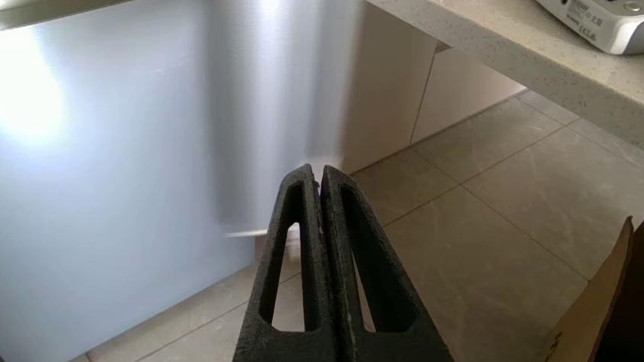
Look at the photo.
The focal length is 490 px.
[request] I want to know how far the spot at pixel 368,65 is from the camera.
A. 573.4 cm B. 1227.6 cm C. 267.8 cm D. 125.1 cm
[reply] D
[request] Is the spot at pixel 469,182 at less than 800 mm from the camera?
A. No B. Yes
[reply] A
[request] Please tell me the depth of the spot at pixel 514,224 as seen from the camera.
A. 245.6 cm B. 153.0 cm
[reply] B
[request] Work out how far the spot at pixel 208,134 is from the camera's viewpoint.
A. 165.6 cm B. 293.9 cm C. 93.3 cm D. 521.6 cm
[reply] C
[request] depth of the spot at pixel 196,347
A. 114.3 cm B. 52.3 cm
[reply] A
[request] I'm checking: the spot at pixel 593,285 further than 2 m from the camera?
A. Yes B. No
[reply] B
